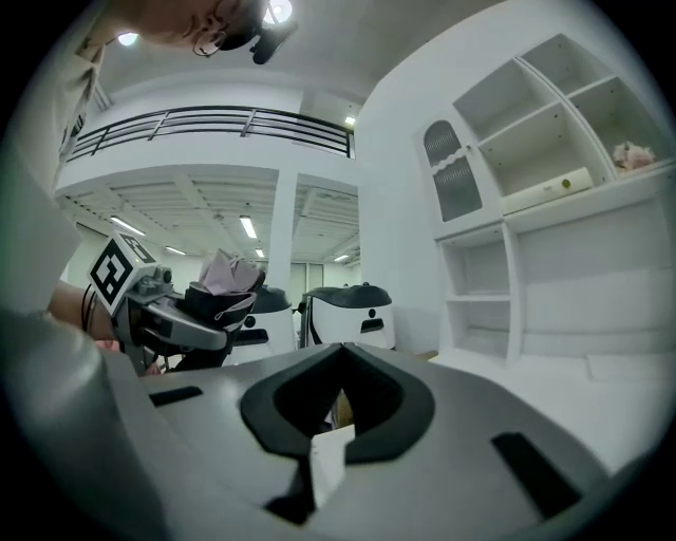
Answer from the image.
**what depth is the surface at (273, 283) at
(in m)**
roughly 1.42 m

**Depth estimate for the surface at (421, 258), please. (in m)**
roughly 1.00 m

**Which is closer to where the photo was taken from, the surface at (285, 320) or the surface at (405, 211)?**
the surface at (285, 320)

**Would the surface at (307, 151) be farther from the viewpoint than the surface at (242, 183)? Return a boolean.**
false

